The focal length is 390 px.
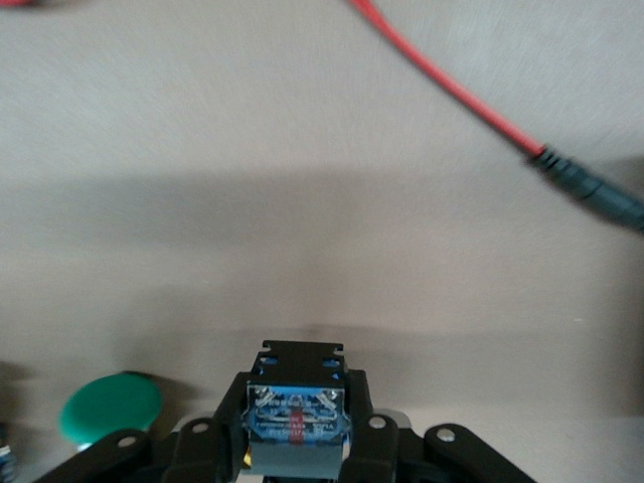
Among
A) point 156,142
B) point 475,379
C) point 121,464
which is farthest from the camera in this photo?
point 475,379

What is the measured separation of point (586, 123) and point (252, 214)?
133 mm

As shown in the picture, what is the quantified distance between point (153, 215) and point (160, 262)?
0.82 inches

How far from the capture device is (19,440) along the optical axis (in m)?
0.206

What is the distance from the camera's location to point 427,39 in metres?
0.139

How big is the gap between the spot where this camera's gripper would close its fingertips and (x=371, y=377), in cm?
3.6

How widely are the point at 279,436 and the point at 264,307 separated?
57mm

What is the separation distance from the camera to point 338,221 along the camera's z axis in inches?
6.32

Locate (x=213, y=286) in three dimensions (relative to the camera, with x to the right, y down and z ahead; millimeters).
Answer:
(-49, 18, 173)

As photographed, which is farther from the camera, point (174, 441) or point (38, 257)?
point (38, 257)

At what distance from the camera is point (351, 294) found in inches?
6.67

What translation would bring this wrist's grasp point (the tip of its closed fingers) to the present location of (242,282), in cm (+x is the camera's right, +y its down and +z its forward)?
(-2.6, -4.6, 0.7)

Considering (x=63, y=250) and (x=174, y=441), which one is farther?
(x=63, y=250)

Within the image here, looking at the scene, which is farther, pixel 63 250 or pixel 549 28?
pixel 63 250

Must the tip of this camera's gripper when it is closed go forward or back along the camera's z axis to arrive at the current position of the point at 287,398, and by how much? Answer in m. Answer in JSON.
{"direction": "back", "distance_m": 0.034}

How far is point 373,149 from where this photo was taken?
0.152 meters

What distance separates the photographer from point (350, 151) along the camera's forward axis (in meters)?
0.152

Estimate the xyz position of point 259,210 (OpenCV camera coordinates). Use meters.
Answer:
(-0.027, -0.015, 0.162)

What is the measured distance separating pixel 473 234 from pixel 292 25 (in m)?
0.106

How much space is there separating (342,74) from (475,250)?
0.285 feet

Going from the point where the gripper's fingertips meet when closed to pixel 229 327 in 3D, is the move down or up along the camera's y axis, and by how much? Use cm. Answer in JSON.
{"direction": "up", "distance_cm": 2.5}

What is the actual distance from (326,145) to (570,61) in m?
0.092

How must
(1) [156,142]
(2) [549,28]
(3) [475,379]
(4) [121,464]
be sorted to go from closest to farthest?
(4) [121,464] → (2) [549,28] → (1) [156,142] → (3) [475,379]

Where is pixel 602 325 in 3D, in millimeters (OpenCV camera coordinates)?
(119, 34, 166)

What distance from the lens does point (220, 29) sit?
0.143 metres

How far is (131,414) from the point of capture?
0.551 feet

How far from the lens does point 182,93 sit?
0.493 feet
